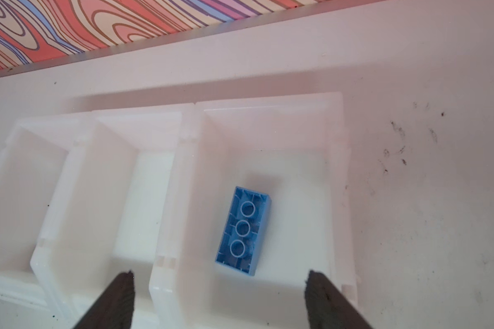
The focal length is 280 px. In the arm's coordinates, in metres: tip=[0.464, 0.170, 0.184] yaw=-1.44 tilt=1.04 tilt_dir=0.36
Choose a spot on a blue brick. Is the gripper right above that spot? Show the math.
Blue brick: at (243, 230)
Where the gripper would land: (284, 298)
Gap right in the image ≈ -0.028 m
Gap up in the image ≈ 0.049 m
Image right, in the arm's axes = (cos(yaw), sin(yaw)) = (cos(-1.44), sin(-1.44)) = (0.130, -0.991)
Image up, in the arm's axes = (-sin(yaw), cos(yaw)) = (0.991, 0.130)
Move = gap right × image right + gap up × image up = -0.028 × (0.130, -0.991) + 0.049 × (0.991, 0.130) = (0.045, 0.034) m
Goal = tip + move = (0.464, 0.170) + (0.045, 0.034) = (0.509, 0.204) m
Length of the move = √(0.045² + 0.034²) = 0.056 m
Lined up (within 0.02 m)? 0.056 ≥ 0.02, so no
